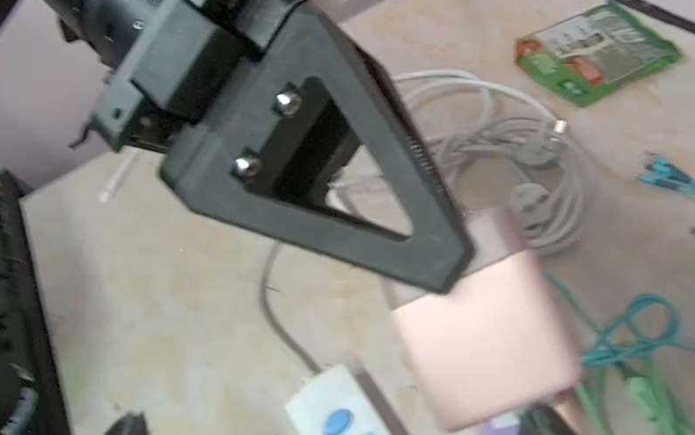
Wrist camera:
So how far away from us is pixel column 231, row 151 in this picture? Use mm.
167mm
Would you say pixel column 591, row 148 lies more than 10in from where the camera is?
yes
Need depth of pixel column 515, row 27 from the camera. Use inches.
27.7in
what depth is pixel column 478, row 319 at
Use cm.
16.2cm
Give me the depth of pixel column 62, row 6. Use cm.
21.5cm
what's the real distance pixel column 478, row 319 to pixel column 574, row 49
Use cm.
56.8cm
